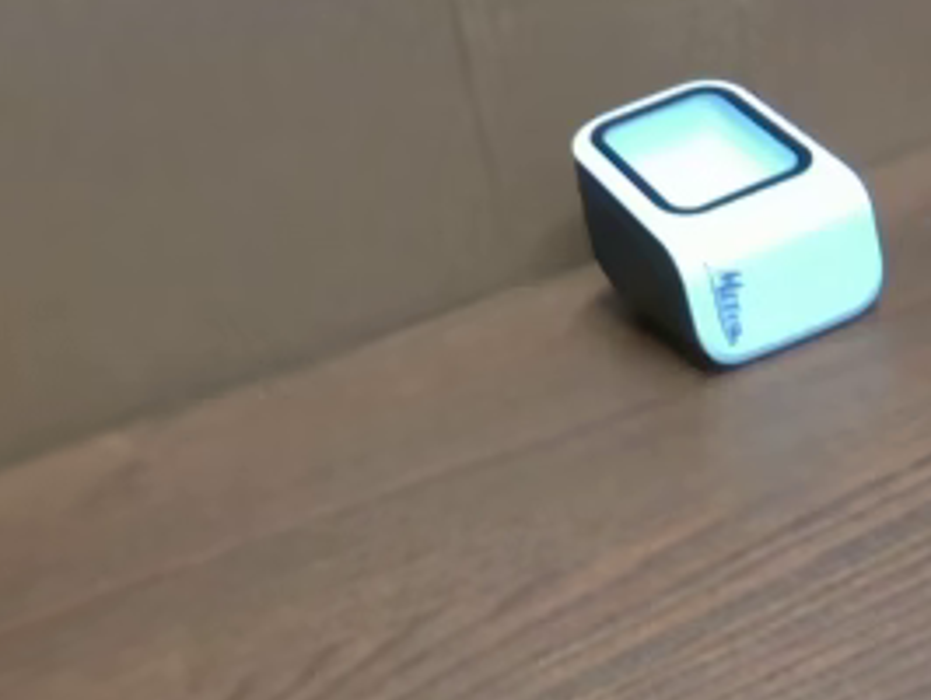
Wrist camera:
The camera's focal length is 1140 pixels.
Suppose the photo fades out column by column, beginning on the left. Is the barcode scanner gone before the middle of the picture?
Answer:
no
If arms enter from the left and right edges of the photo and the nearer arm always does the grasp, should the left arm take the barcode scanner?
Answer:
no
